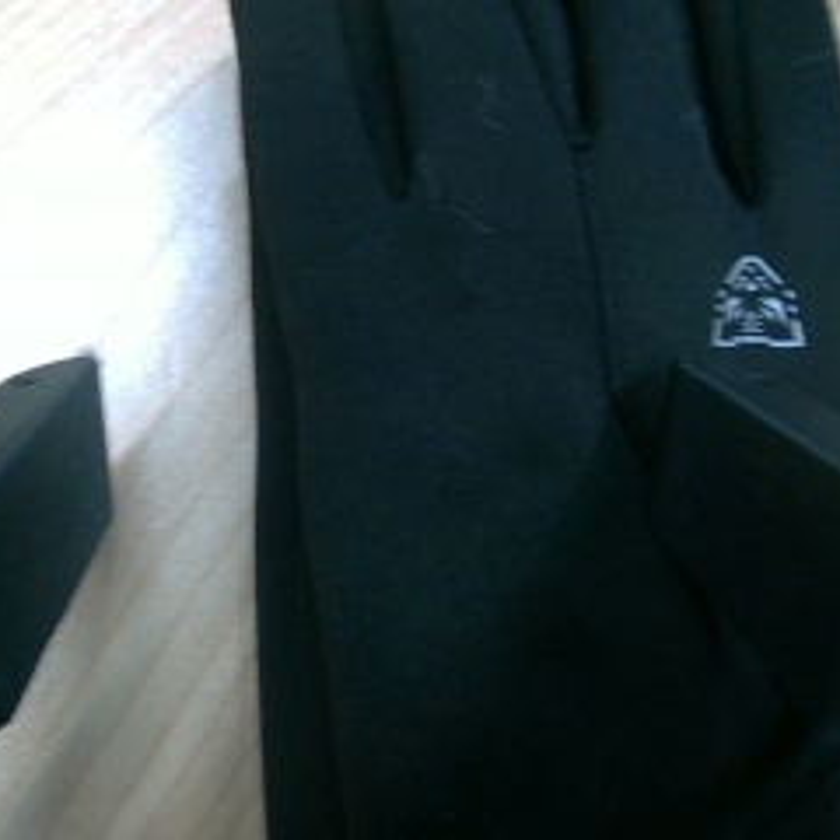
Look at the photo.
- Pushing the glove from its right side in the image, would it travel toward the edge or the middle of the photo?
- The middle
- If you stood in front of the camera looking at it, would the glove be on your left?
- Yes
